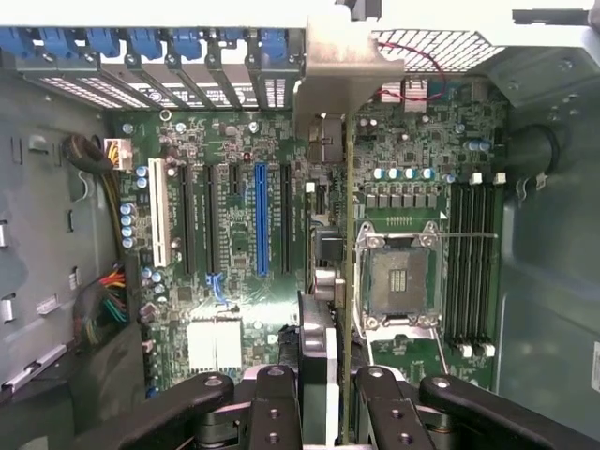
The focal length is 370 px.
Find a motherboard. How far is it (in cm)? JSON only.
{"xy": [221, 217], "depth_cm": 30.4}
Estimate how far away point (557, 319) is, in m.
0.254
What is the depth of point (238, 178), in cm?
29.6
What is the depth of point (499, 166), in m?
0.310
